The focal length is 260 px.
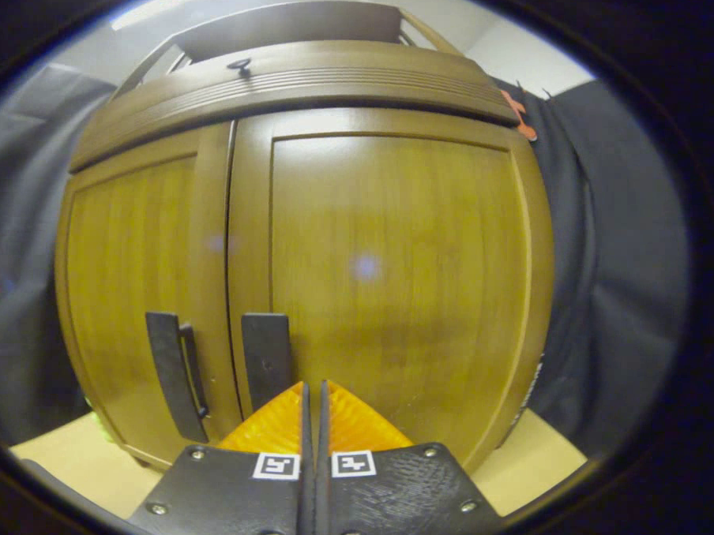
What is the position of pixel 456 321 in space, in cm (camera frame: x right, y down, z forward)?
(7.5, 4.4, 17.4)

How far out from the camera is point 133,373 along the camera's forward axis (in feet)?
0.520

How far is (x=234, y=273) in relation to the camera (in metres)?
0.163

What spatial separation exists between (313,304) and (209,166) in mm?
154

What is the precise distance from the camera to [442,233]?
0.172 meters

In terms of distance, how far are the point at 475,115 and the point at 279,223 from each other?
22.0cm

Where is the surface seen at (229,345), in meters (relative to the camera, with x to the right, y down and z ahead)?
(-0.094, 0.067, 0.163)

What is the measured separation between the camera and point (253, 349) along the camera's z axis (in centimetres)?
14.5

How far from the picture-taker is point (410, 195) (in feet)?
0.561

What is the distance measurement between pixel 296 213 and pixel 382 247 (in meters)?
0.064

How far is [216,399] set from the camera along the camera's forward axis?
0.526ft

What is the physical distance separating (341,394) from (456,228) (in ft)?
0.482

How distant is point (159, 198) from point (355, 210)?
17.1cm

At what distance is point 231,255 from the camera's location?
164mm

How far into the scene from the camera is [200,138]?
0.167 metres

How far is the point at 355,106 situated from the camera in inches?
7.14

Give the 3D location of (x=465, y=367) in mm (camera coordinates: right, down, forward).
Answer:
(92, 88, 177)

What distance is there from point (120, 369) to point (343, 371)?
243 mm
